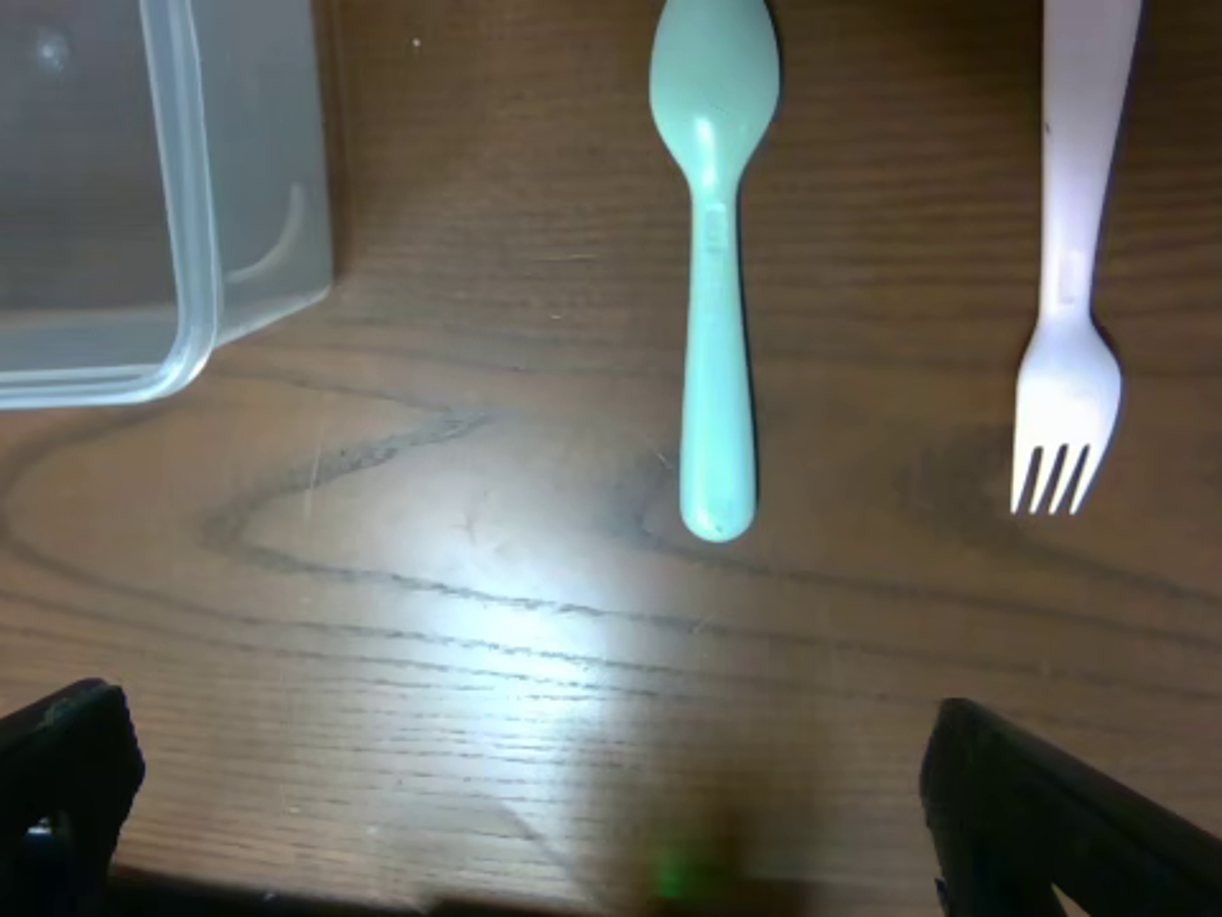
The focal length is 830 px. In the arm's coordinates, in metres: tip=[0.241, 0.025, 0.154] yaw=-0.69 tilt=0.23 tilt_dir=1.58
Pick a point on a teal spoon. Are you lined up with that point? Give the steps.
Teal spoon: pixel (714, 281)
Going straight down, the gripper lands at: (602, 434)
Gap right in the image ~ 0.030 m
Gap up in the image ~ 0.047 m
Image right, in the arm's axes = (cos(yaw), sin(yaw)) = (cos(-0.69), sin(-0.69)) = (0.771, -0.637)
Image up, in the arm's axes = (-sin(yaw), cos(yaw)) = (0.637, 0.771)
Move = gap right * image right + gap up * image up = 0.030 * (0.771, -0.637) + 0.047 * (0.637, 0.771) = (0.053, 0.017) m
Target = tip + move = (0.241, 0.025) + (0.053, 0.017) = (0.294, 0.042) m
Distance to move = sqrt(0.053**2 + 0.017**2) = 0.056 m
Lined up (within 0.02 m)? 0.056 >= 0.02, so no
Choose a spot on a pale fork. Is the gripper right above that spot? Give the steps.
Pale fork: pixel (1075, 255)
Going straight down, the gripper lands at: (602, 434)
Gap right in the image ~ 0.122 m
Gap up in the image ~ 0.054 m
Image right, in the arm's axes = (cos(yaw), sin(yaw)) = (cos(-0.69), sin(-0.69)) = (0.771, -0.637)
Image up, in the arm's axes = (-sin(yaw), cos(yaw)) = (0.637, 0.771)
Move = gap right * image right + gap up * image up = 0.122 * (0.771, -0.637) + 0.054 * (0.637, 0.771) = (0.128, -0.036) m
Target = tip + move = (0.241, 0.025) + (0.128, -0.036) = (0.369, -0.011) m
Distance to move = sqrt(0.128**2 + (-0.036)**2) = 0.133 m
Lined up (within 0.02 m)? 0.133 >= 0.02, so no
